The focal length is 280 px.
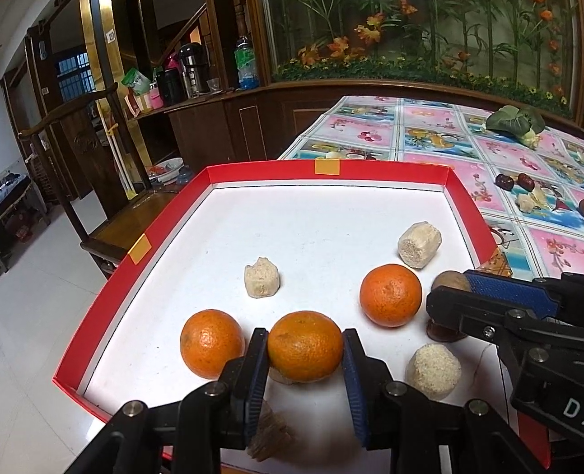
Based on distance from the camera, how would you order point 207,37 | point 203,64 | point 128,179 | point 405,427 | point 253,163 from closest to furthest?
point 405,427
point 253,163
point 207,37
point 203,64
point 128,179

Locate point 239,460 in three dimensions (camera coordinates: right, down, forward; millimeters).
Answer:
(-26, 101, 96)

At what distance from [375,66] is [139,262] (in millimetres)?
1438

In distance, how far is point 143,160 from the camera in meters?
1.847

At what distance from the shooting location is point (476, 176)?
0.303 metres

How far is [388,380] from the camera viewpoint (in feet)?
0.257

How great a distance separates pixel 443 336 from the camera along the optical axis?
12.6 cm

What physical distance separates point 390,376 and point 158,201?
3.445 feet

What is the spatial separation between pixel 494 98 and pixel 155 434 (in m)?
1.560

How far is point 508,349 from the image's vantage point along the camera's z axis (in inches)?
2.53

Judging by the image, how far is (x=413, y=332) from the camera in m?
0.136

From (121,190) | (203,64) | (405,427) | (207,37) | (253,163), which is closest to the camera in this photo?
(405,427)

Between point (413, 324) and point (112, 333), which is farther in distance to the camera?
point (112, 333)

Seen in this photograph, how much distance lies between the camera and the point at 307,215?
24.1cm

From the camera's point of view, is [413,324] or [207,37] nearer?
[413,324]

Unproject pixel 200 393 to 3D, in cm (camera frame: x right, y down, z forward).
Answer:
(-2.8, 4.6, 7.1)

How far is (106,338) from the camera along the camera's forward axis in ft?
0.514

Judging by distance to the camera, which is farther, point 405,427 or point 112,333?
point 112,333

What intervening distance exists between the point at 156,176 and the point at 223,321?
1781 mm

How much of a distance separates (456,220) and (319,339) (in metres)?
0.181

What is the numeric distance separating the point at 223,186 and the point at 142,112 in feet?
5.765

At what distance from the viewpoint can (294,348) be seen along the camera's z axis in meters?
0.098

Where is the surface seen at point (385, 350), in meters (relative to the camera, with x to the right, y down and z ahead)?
(0.049, 0.059, 0.131)
